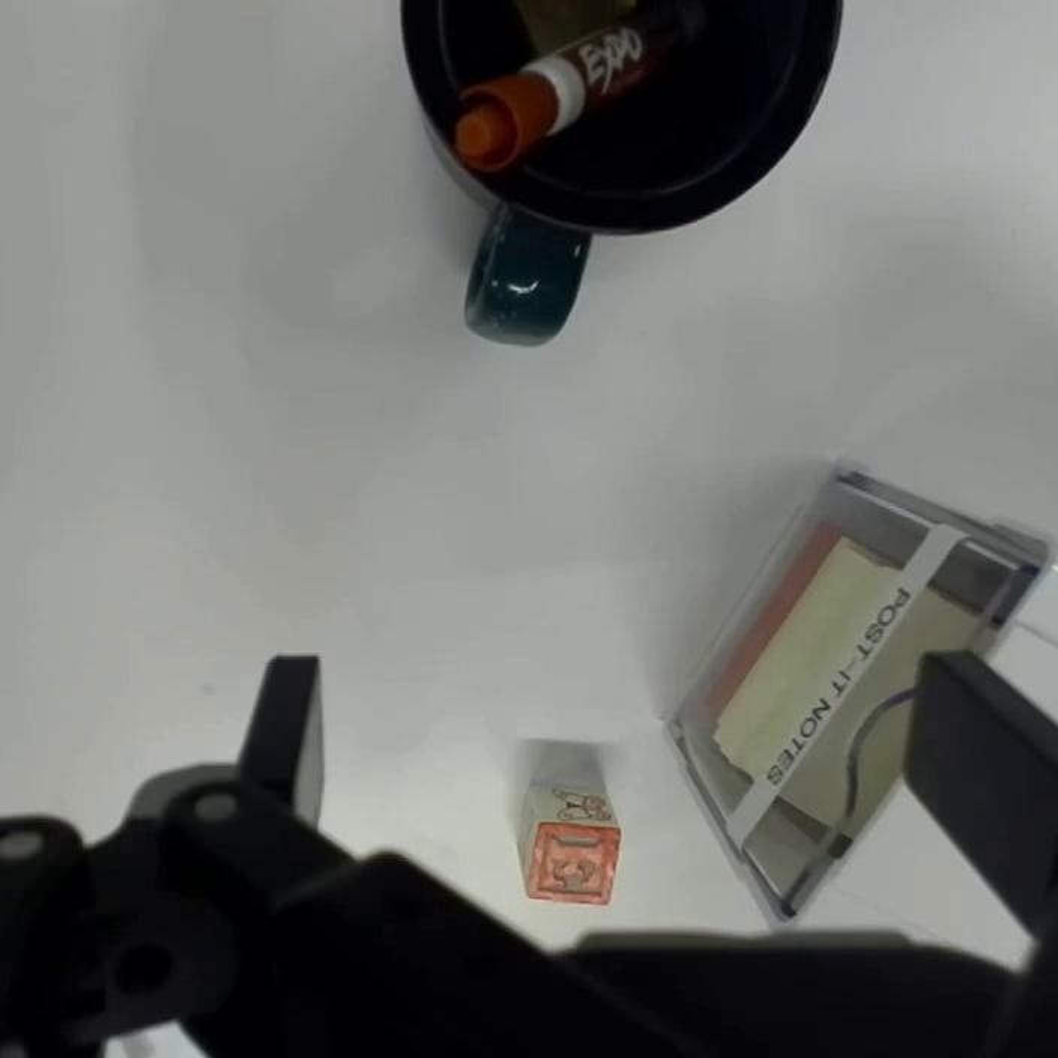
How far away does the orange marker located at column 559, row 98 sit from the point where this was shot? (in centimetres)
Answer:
26.6 cm from the camera.
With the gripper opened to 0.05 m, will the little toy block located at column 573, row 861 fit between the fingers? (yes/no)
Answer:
Yes
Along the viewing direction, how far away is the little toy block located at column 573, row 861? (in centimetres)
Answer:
Maybe 38.5 cm.
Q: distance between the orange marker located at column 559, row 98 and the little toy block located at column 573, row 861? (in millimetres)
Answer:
Somewhere around 250 mm.
